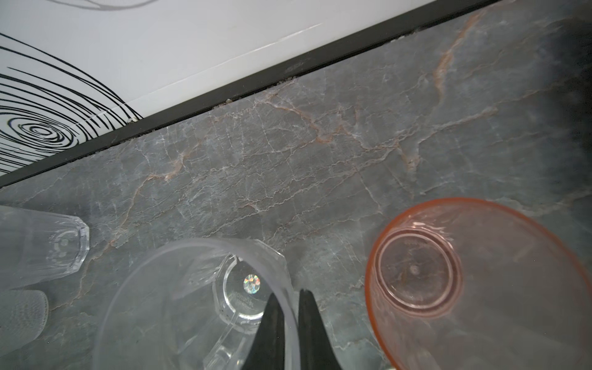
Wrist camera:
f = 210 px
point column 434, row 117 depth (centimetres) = 16.6
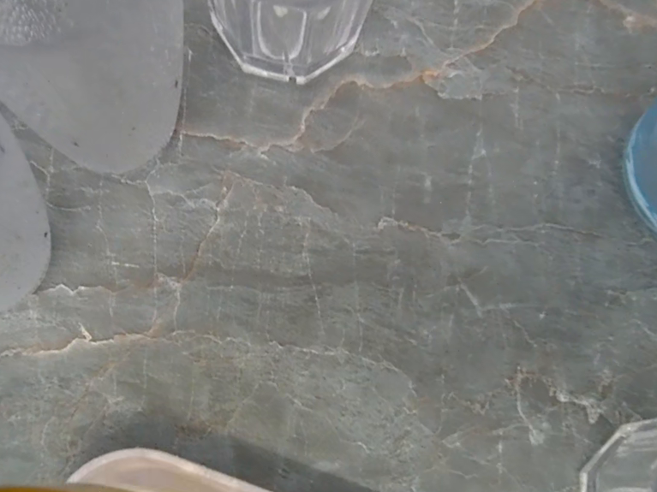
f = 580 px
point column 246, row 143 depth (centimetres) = 25.2
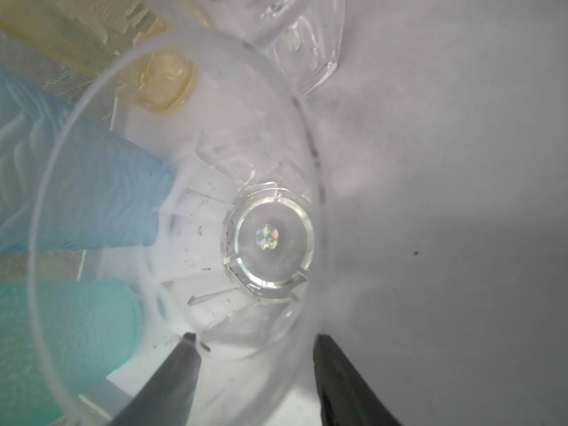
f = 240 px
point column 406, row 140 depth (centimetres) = 11.8
